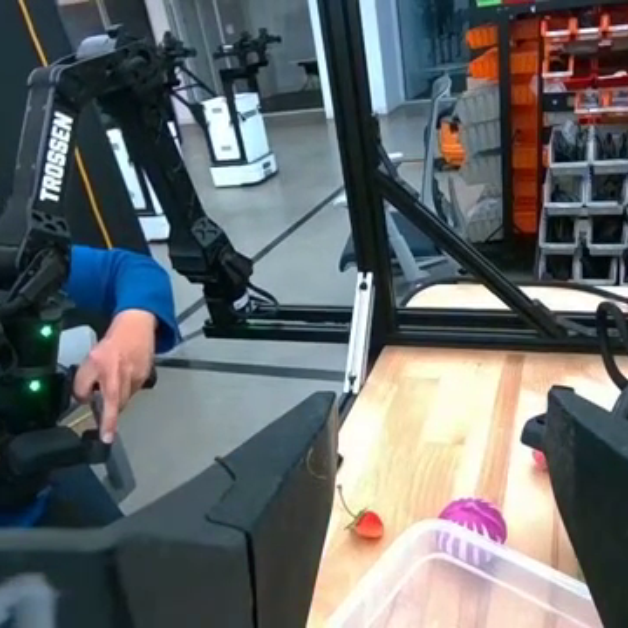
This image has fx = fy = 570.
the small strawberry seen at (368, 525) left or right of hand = left
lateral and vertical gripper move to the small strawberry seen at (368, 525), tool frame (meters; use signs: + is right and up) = [-0.024, -0.276]
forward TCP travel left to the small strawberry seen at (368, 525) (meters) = 0.286
